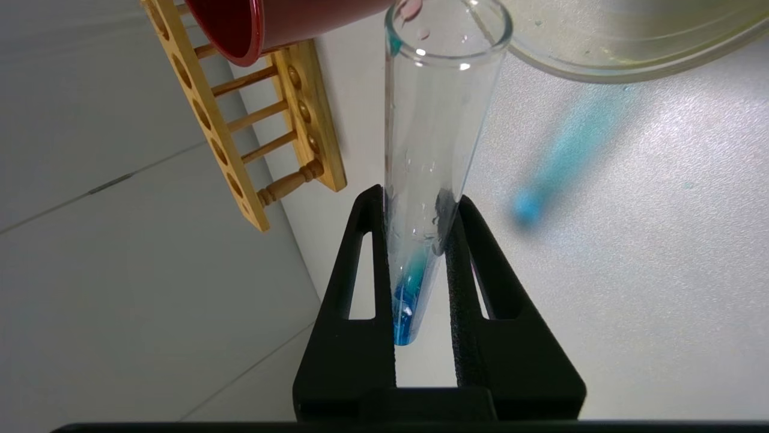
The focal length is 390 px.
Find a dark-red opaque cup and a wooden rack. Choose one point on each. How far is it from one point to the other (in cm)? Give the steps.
Dark-red opaque cup: pixel (271, 32), depth ≈ 12.0 cm
Wooden rack: pixel (292, 70), depth ≈ 30.0 cm
Gap across the image ≈ 6.5 cm
Depth gap = 30.0 - 12.0 = 18.0 cm
Straight-line distance = √(gap across the image² + depth gap²) = √(6.5² + 18.0²) = 19.1 cm
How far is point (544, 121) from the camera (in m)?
0.16
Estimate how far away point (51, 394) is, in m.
0.50
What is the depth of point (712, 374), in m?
0.16
